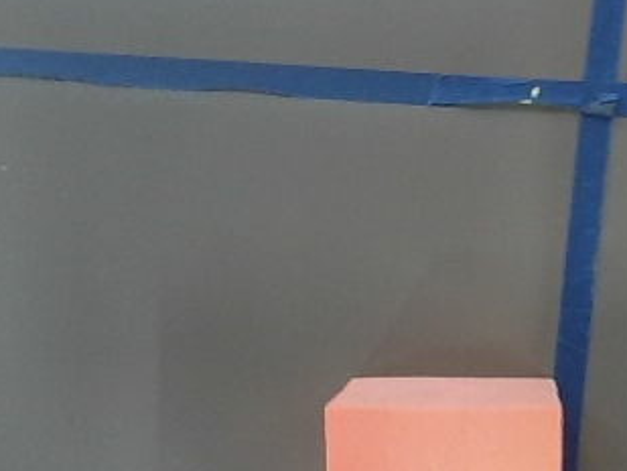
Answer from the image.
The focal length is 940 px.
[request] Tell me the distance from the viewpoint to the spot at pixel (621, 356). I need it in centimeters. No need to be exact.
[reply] Roughly 27 cm from the viewpoint.
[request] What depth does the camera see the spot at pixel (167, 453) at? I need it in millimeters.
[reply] 300 mm or so.
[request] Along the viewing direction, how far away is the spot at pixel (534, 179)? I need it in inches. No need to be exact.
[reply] I'd say 11 in.
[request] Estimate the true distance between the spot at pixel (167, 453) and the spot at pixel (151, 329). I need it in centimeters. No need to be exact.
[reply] Estimated: 4 cm.
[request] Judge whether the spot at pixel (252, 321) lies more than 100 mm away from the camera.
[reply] Yes.
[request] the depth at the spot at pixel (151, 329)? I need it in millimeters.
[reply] It's about 301 mm away.
